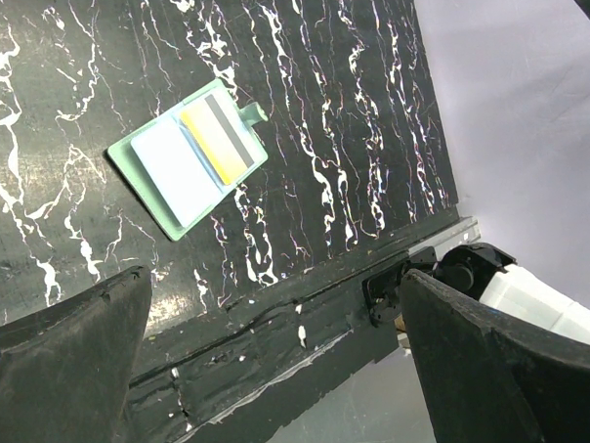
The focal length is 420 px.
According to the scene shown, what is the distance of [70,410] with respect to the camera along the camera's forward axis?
9.1 cm

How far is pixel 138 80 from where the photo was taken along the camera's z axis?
0.396m

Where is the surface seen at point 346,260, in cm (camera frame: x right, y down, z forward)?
(6.9, 5.3, 57.7)

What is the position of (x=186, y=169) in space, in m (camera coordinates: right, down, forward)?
(-0.106, -0.050, 0.409)

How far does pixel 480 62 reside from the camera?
776 millimetres

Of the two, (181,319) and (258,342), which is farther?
(258,342)

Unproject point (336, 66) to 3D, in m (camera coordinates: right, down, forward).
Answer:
(0.059, -0.223, 0.612)

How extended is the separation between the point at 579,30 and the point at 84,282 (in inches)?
30.78

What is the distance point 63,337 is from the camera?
0.088 m

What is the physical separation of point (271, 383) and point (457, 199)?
550 millimetres

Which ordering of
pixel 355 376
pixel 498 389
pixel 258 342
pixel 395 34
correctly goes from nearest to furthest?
pixel 498 389 < pixel 258 342 < pixel 355 376 < pixel 395 34

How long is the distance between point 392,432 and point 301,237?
319mm

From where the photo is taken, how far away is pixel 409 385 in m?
0.643

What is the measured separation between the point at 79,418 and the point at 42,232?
0.276 metres

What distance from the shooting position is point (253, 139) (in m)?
0.476

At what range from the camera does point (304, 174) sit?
53.8 cm

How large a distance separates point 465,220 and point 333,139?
1.299 ft

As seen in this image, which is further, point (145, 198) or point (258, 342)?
point (258, 342)

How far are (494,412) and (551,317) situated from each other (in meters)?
0.488

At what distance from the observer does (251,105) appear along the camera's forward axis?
1.543 ft

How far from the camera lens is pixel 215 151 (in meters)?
0.435

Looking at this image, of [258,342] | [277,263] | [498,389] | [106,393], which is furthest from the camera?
[277,263]
